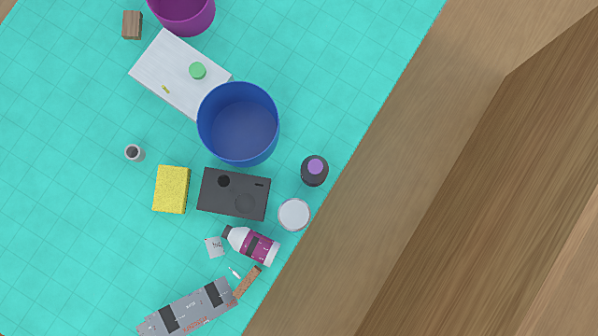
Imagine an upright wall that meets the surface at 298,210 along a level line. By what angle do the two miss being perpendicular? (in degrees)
0
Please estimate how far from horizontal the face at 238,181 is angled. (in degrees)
0
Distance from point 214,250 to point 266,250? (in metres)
0.110
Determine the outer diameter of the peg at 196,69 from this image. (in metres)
0.035
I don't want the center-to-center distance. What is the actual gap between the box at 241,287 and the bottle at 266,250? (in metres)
0.010
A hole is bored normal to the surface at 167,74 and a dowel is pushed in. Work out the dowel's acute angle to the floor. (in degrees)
90
